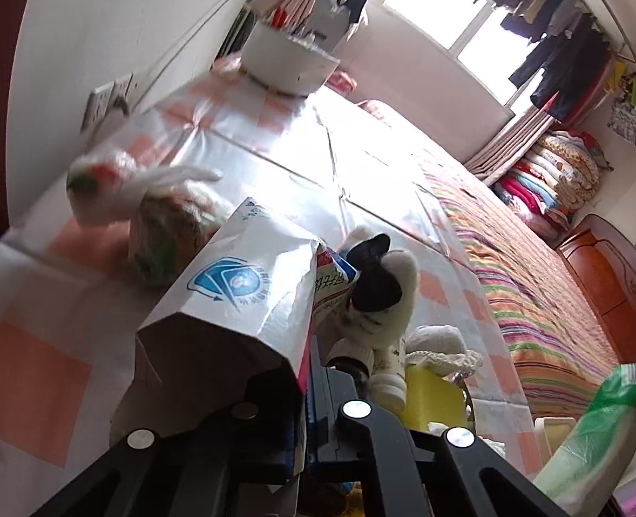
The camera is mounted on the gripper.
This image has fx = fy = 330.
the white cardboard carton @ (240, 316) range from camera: 0.083m
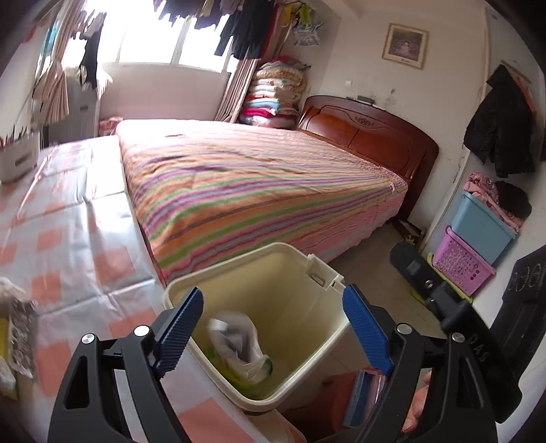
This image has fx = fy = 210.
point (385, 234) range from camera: 1.716m
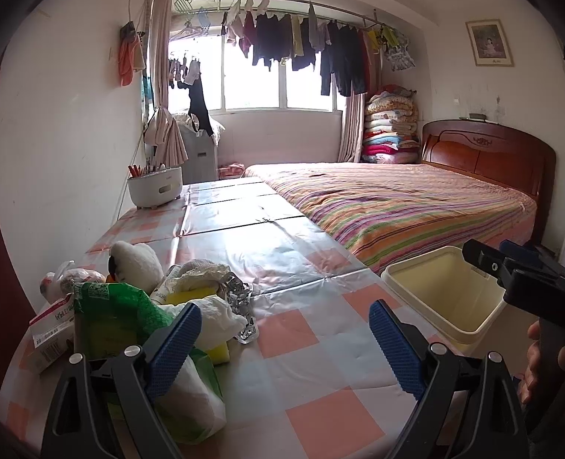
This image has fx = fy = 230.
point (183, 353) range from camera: 0.084m
